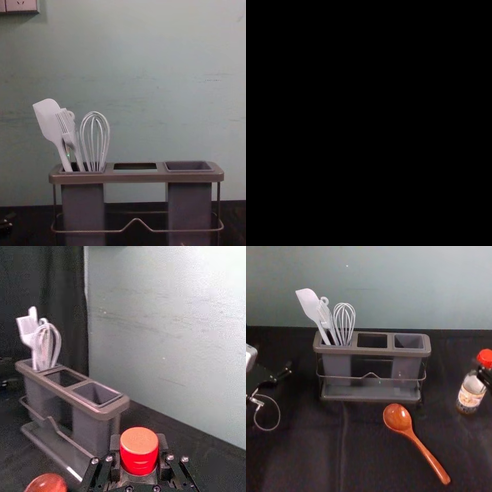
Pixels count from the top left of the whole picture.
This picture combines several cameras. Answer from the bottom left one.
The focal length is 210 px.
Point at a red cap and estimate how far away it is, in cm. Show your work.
Position in the image: (139, 450)
Edge pixels: (139, 427), (139, 475)
Apparent size = 475 - 427 = 48 px
Real size ≈ 3.0 cm
Distance = focal length × real size / apparent size = 210 × 3.0 / 48 = 13.1 cm
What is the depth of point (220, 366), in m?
0.737
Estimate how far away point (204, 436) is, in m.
0.482
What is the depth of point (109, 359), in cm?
105.1
